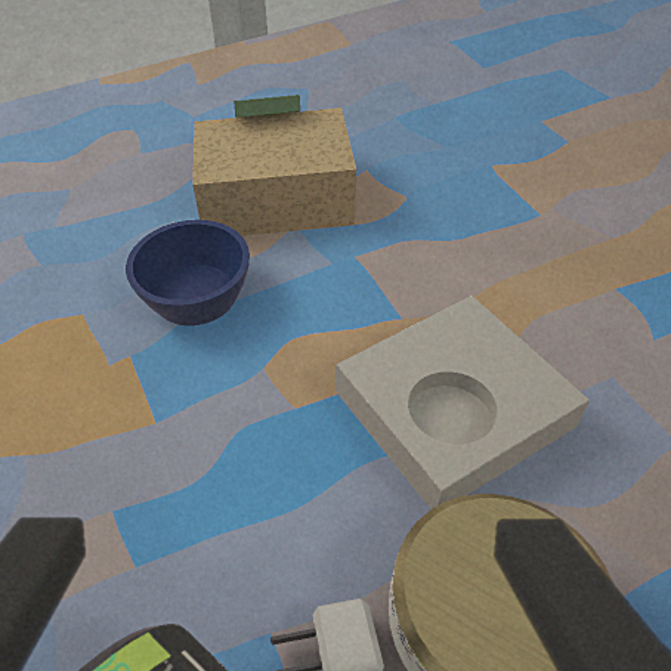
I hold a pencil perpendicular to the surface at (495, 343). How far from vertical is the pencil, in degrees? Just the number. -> 0
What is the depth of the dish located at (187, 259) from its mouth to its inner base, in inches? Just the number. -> 1
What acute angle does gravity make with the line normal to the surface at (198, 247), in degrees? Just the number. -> 68
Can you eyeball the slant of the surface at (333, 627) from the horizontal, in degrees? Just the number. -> 0
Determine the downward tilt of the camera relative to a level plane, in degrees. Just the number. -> 49
